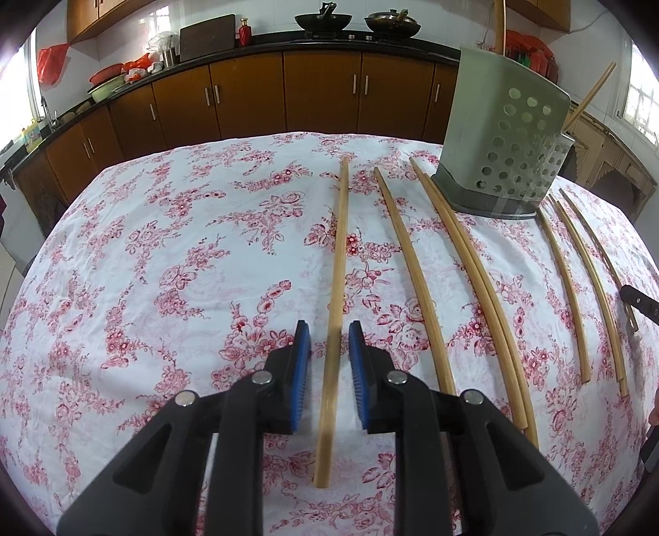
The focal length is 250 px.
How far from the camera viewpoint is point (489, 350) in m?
0.122

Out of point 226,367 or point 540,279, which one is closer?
point 226,367

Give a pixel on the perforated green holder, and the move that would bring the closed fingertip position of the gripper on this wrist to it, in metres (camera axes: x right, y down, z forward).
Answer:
[503, 153], offset (0.140, -0.127, 0.021)

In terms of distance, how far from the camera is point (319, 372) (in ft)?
0.383

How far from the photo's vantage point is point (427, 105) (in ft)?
3.522

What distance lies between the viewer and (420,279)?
0.149 meters

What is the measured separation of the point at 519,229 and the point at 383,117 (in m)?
1.230

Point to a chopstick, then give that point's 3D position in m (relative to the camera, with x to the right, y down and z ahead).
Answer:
[339,264], at (0.006, -0.003, 0.158)

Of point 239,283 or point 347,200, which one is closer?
point 239,283

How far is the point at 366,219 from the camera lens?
0.188 meters

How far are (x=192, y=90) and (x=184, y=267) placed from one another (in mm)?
1369

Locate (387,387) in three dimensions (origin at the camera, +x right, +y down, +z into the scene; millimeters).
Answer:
(19, 39, 75)

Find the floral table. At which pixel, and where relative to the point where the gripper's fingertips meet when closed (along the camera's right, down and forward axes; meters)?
[165,256], offset (-0.122, -0.044, 0.031)

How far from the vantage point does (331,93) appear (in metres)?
1.048

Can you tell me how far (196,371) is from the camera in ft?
0.367

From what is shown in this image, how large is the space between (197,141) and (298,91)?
647 mm

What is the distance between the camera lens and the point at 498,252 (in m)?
0.171

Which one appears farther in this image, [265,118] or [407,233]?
[265,118]

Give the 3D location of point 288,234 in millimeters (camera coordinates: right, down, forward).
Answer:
(-28, -24, 176)

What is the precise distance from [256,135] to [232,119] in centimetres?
16.8
